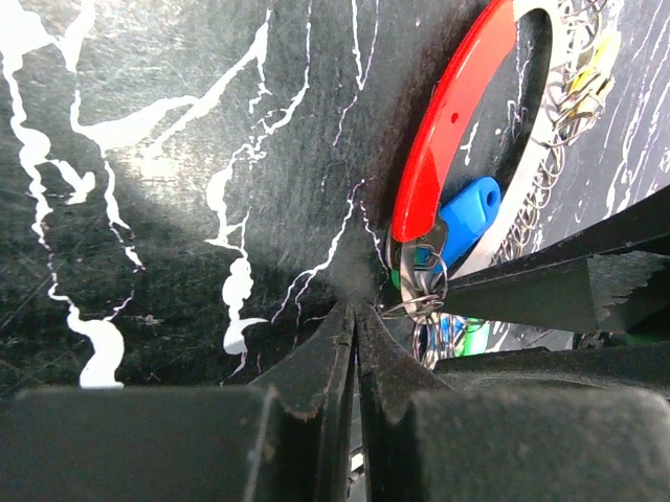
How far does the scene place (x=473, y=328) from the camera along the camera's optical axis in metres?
0.219

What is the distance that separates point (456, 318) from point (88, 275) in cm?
15.7

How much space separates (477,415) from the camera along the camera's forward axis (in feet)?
0.103

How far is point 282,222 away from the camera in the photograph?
11.9 centimetres

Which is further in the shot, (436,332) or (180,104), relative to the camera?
(436,332)

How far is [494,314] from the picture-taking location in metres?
0.167

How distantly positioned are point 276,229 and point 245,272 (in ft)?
0.045

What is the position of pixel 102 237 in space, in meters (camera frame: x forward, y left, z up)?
(0.090, 0.045, 0.003)

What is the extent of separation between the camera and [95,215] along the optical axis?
8.8cm

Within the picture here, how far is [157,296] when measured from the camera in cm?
10.3

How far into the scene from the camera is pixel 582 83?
8.17 inches

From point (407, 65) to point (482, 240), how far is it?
8.6 cm

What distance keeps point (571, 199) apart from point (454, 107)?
0.537 ft

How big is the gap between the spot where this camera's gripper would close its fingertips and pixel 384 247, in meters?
0.024

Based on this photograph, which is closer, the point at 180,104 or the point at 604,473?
the point at 604,473

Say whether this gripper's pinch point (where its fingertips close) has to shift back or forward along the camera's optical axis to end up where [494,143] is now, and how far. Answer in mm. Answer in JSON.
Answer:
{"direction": "forward", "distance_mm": 28}

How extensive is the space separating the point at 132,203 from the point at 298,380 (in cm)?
4.8

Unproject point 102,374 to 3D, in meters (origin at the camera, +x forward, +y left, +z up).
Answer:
(0.101, 0.051, -0.027)

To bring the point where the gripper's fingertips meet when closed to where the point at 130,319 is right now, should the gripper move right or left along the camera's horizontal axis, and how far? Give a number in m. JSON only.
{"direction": "left", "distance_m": 0.051}

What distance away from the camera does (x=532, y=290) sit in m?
0.152

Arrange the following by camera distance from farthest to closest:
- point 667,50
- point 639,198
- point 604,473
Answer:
1. point 639,198
2. point 667,50
3. point 604,473

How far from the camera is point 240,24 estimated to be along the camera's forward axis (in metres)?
0.092

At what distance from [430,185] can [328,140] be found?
0.042 metres

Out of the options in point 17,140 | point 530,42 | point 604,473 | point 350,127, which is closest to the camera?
point 604,473

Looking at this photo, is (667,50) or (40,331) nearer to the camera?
(40,331)

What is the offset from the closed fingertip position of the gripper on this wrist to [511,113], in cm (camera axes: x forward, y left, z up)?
(2.8, -6.5, 7.4)

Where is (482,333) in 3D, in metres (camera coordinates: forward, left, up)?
(0.232, -0.077, -0.043)
